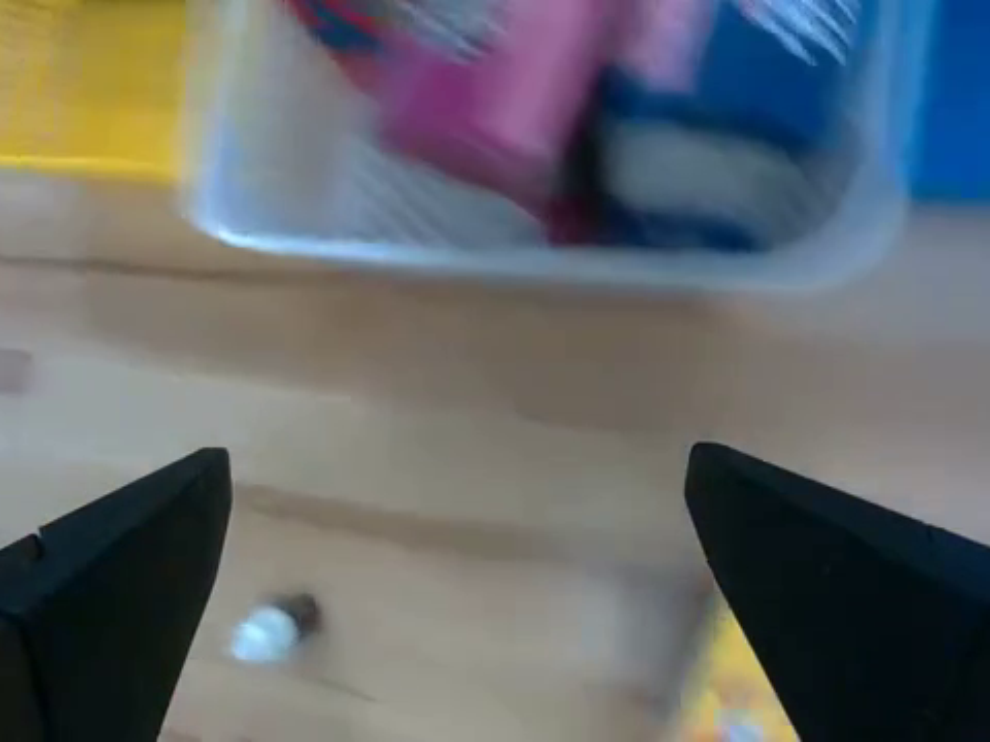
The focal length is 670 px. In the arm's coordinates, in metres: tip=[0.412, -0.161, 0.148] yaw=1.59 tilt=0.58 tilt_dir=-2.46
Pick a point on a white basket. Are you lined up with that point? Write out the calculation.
White basket: at (304, 194)
Spot straight below the gripper: (594, 448)
Offset right in the image ≈ -0.118 m
Offset up in the image ≈ 0.107 m
Image right, in the arm's axes = (cos(yaw), sin(yaw)) = (cos(1.59), sin(1.59)) = (-0.019, 1.000)
Image up, in the arm's axes = (-sin(yaw), cos(yaw)) = (-1.000, -0.019)
Move = offset right × image right + offset up × image up = -0.118 × (-0.019, 1.000) + 0.107 × (-1.000, -0.019) = (-0.105, -0.120) m
New position = tip + move = (0.412, -0.161) + (-0.105, -0.120) = (0.307, -0.281) m
Distance to move = √((-0.105)² + (-0.120)²) = 0.159 m
Lined up (within 0.02 m)? 0.159 ≥ 0.02, so no
